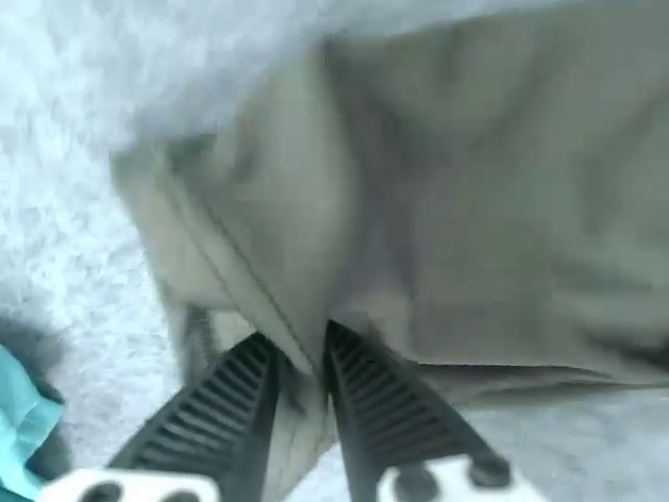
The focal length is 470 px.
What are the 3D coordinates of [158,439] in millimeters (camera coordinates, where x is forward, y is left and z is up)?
(86, 31, -34)

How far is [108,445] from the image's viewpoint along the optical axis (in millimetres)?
208

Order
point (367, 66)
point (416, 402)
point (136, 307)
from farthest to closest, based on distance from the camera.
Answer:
point (136, 307) → point (367, 66) → point (416, 402)

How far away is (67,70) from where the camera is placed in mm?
163

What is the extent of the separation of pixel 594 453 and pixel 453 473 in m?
0.168

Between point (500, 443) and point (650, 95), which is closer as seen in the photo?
point (650, 95)

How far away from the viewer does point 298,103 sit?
151 mm

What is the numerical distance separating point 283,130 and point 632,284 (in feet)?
0.437

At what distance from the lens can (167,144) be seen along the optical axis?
166 mm

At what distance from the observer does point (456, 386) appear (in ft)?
0.590

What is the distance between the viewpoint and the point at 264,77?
161 millimetres

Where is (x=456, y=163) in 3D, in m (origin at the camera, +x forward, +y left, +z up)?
(0.163, -0.043, 0.030)

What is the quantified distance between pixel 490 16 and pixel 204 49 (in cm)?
9.5

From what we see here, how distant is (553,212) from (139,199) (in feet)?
0.478

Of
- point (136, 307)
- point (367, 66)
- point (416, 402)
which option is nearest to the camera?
point (416, 402)

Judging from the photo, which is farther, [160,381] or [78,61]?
[160,381]

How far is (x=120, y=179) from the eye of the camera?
0.562ft

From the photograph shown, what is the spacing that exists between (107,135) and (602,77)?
0.553ft

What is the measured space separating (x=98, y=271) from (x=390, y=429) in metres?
0.139

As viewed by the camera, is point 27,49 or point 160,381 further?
point 160,381

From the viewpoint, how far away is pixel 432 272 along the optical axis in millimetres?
173

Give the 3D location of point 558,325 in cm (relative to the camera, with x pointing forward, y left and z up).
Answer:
(17.4, -8.3, -2.7)

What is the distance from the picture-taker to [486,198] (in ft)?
0.543
